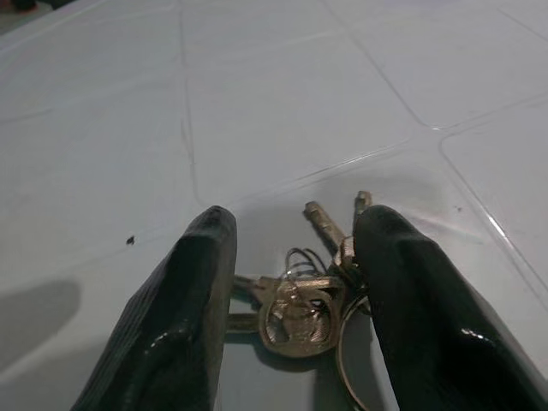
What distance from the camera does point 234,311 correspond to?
109mm

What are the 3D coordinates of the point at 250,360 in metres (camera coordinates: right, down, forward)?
(-0.006, 0.045, 0.099)

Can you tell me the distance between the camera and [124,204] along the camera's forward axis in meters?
0.141

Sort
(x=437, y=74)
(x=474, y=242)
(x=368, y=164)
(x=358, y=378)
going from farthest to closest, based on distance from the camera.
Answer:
(x=437, y=74) → (x=368, y=164) → (x=474, y=242) → (x=358, y=378)

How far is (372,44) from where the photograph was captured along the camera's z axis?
21.4 cm

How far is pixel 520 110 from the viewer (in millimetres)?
166

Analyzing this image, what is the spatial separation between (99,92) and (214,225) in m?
0.149

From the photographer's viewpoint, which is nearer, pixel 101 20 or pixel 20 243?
pixel 20 243

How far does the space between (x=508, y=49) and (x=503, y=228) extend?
0.452 ft

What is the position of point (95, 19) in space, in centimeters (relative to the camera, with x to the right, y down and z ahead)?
(-13.4, -13.9, 26.5)

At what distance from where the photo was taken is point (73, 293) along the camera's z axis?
117 mm

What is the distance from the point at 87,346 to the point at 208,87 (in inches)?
5.50

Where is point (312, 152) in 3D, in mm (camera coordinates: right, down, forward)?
(18, -22, 154)

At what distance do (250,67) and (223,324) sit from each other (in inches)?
6.23

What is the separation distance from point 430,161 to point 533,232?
4.5 centimetres

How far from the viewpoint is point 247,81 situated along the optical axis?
0.638ft

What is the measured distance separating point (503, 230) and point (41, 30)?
0.315 m

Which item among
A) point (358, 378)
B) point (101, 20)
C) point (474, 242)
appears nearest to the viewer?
point (358, 378)

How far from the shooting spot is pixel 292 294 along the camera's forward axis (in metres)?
0.111

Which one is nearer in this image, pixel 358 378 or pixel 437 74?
pixel 358 378

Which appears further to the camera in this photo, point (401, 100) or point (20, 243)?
point (401, 100)

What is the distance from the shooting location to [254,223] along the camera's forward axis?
13.1cm

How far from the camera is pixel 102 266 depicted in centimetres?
12.3
